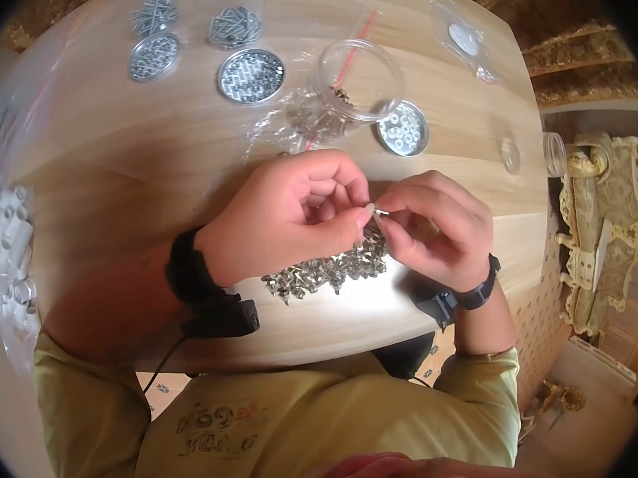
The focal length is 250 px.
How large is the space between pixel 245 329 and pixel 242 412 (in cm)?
8.6

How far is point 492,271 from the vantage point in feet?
0.709

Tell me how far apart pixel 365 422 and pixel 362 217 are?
18.7cm

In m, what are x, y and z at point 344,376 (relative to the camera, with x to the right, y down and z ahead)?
(0.035, 0.178, 0.283)

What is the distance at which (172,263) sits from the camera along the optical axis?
0.532 ft

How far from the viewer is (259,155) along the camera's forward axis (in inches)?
8.59

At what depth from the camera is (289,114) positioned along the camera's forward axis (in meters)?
0.214

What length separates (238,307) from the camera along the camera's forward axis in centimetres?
19.3

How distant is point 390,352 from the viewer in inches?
15.33

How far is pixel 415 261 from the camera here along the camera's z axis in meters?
0.184

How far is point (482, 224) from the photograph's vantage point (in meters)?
0.151

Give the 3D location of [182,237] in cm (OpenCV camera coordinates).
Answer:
(-10.8, -0.2, 17.3)

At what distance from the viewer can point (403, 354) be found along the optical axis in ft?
1.297

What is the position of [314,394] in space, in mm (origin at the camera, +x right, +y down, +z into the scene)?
(-3, 166, 224)
